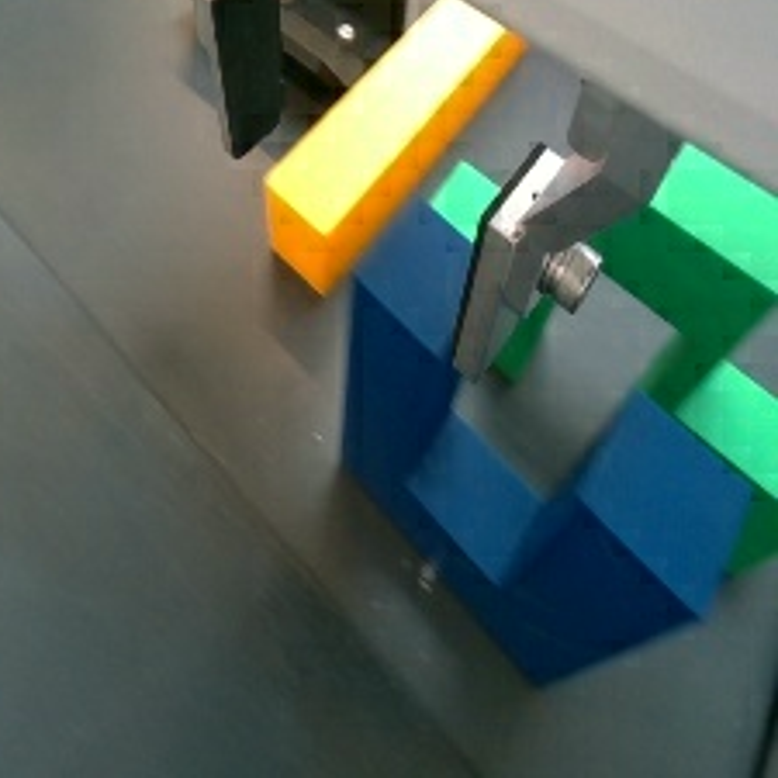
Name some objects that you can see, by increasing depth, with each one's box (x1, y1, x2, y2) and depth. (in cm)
blue U-shaped block: [342, 201, 750, 685], 11.9 cm
green block: [432, 145, 778, 571], 15.7 cm

